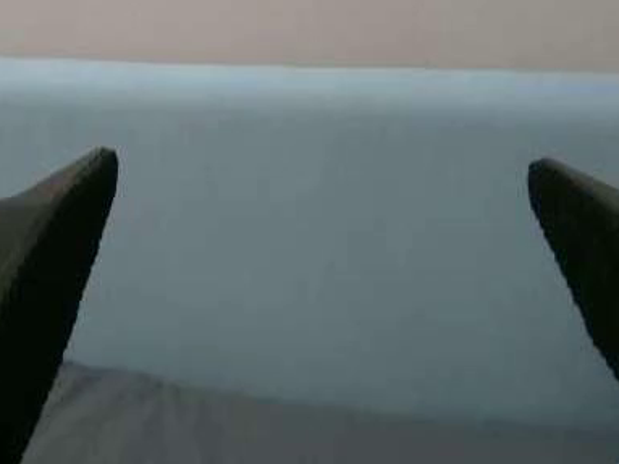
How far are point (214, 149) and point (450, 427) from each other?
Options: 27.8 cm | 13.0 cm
27.8 cm
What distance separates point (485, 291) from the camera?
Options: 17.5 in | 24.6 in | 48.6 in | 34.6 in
17.5 in
